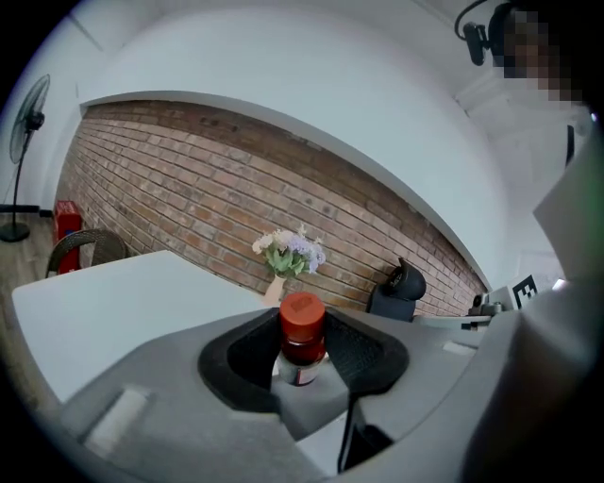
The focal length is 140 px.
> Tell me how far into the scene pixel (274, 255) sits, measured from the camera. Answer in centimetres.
Somewhere near 51.3 centimetres.
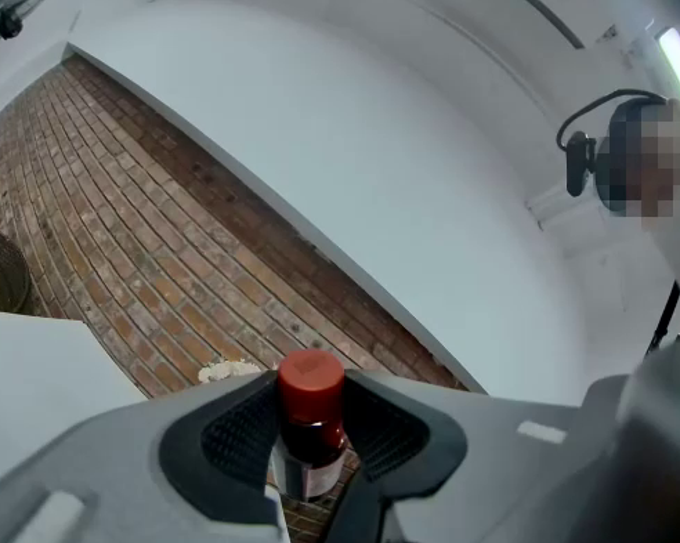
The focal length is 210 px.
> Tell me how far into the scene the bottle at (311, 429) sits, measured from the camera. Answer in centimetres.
Somewhere near 9.6 centimetres.
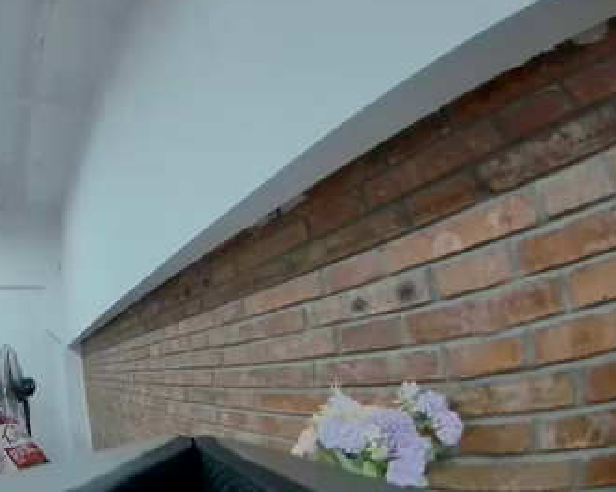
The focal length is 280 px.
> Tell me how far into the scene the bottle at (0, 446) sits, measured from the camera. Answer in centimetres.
Somewhere near 7.5 centimetres.
